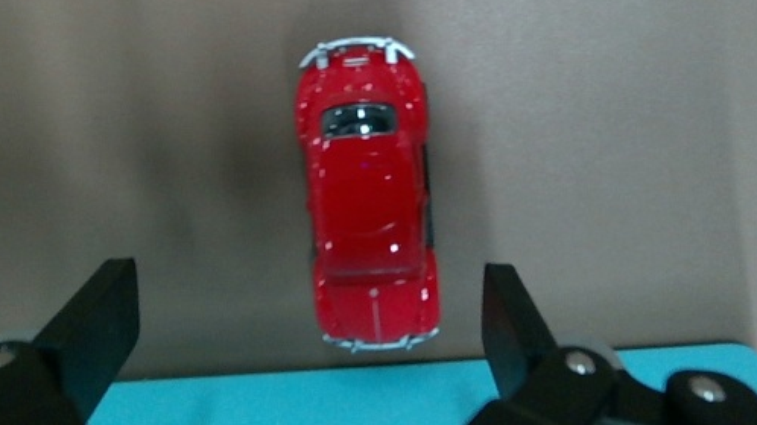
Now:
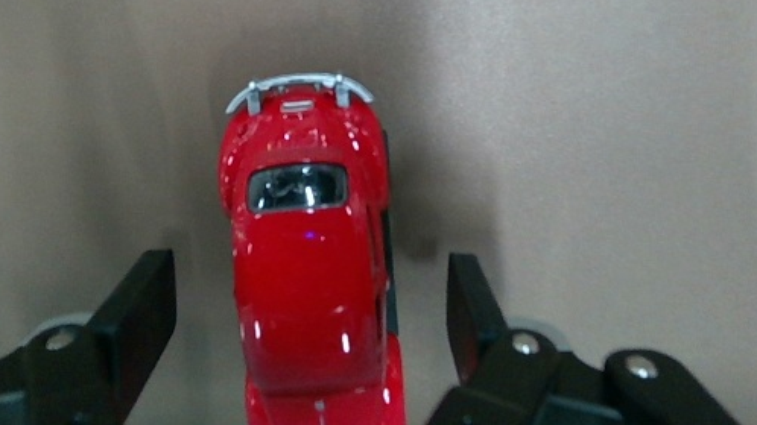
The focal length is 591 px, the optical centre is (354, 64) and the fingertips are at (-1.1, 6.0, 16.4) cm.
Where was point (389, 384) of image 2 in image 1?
[427, 285]
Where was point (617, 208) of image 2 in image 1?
[613, 149]
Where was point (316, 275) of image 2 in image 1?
[371, 189]
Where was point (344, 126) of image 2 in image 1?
[392, 78]
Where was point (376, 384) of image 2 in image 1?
[417, 277]
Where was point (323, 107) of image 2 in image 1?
[376, 62]
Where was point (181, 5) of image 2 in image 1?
out of view
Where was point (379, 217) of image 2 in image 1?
[420, 144]
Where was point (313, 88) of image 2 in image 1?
[368, 48]
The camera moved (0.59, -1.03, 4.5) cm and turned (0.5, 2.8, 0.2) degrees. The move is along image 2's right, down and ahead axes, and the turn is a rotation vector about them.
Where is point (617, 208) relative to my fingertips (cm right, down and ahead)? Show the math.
Same point in image 1: (613, 149)
Lens distortion: small
Corrected for the turn = (613, 149) rotated by (-0.5, -2.8, -0.2) degrees = (580, 152)
Disparity in y = 152 - 208 = -56 px
Pixels from centre = 152 - 64 = 88 px
Depth = (focal length * move down - pixels from centre * move ahead) / disparity = (591 * (-1.03) - 88 * 4.5) / (-56) = (-608.73 - 396) / (-56) = -1004.73 / (-56) = 17.9 cm
Right of the camera = (x - centre x) * depth / focal length = (617 - 354) * 17.9 / 591 = 8.0 cm
Down from the camera = (y - centre y) * depth / focal length = (208 - 64) * 17.9 / 591 = 4.4 cm
From the fingertips = (right, down, depth) - fingertips = (8.0, 4.4, 17.9) - (-1.1, 6.0, 16.4) = (9.1, -1.6, 1.5) cm
Is that point where the fingertips would close? no
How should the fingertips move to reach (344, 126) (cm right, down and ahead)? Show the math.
Same point in image 1: (392, 78)
Lens distortion: small
Corrected for the turn = (392, 78) rotated by (-0.5, -2.8, -0.2) degrees = (363, 83)
Disparity in y = 83 - 126 = -43 px
Pixels from centre = 83 - 64 = 19 px
Depth = (focal length * move down - pixels from centre * move ahead) / disparity = (591 * (-1.03) - 19 * 4.5) / (-43) = (-608.73 - 85.5) / (-43) = -694.23 / (-43) = 16.1 cm
Right of the camera = (x - centre x) * depth / focal length = (344 - 354) * 16.1 / 591 = -0.3 cm
Down from the camera = (y - centre y) * depth / focal length = (126 - 64) * 16.1 / 591 = 1.7 cm
From the fingertips = (right, down, depth) - fingertips = (-0.3, 1.7, 16.1) - (-1.1, 6.0, 16.4) = (0.8, -4.3, -0.3) cm
Is that point where the fingertips would close? no
